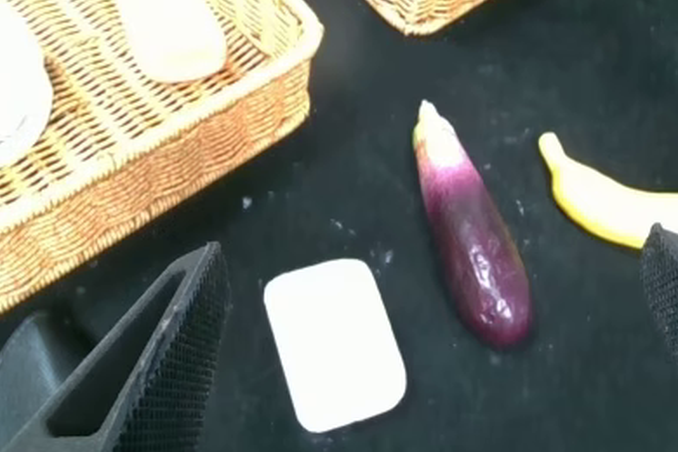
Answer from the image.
distance the purple eggplant near [471, 247] to the white bar near [336, 345] (meters): 0.093
the purple eggplant near [471, 247] grasp width (meters): 0.042
sensor-to-purple eggplant near [471, 247] distance (meters): 0.317
